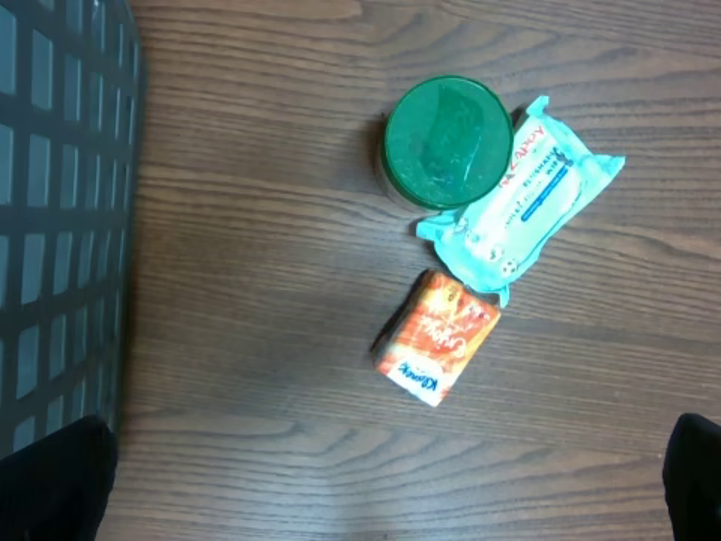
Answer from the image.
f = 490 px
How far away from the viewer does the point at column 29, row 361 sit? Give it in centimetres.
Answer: 19.8 centimeters
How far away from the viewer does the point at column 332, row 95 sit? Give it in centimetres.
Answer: 32.1 centimeters
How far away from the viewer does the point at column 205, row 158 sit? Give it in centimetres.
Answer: 32.3 centimeters
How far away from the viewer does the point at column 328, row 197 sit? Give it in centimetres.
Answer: 32.7 centimeters
